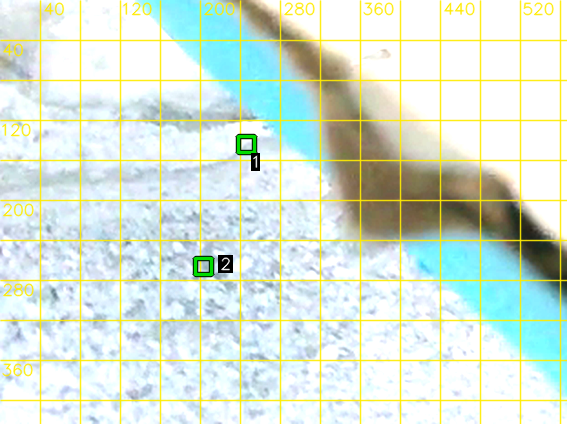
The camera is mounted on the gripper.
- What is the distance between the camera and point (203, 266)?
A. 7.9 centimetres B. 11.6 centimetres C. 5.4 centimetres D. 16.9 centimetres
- B
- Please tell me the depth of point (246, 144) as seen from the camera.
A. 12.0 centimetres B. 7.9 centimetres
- A
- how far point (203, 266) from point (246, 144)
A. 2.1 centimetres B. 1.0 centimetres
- A
